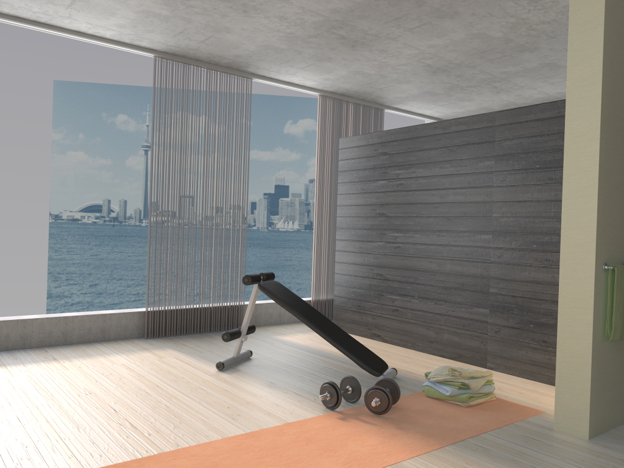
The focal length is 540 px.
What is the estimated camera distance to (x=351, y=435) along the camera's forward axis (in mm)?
2921

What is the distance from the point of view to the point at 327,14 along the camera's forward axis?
415cm

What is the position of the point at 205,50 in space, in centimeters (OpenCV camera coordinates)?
(-100, -173, 509)

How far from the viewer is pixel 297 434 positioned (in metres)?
2.91

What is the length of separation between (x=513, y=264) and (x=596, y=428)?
1551mm

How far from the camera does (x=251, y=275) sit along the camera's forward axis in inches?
163

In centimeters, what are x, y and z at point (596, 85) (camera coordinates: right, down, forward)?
(157, -82, 299)

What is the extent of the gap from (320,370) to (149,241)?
214cm

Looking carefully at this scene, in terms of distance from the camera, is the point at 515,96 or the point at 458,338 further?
the point at 515,96

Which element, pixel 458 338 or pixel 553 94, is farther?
pixel 553 94

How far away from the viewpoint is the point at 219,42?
4.88 meters

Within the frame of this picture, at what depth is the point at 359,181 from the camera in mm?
5771

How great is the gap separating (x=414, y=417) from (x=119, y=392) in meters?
1.90

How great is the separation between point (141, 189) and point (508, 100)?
99.7ft

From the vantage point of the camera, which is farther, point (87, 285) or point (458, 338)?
point (87, 285)

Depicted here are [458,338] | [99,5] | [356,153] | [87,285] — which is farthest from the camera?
[87,285]

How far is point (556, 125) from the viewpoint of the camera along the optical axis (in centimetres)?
408

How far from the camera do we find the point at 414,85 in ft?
19.9

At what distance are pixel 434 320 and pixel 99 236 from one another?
105ft

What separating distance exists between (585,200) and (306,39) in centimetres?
276

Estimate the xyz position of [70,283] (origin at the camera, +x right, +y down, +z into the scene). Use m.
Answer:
(-14.92, 3.07, 33.45)

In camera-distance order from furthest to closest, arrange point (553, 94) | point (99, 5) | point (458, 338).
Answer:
point (553, 94)
point (458, 338)
point (99, 5)

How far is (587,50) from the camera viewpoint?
3031 mm
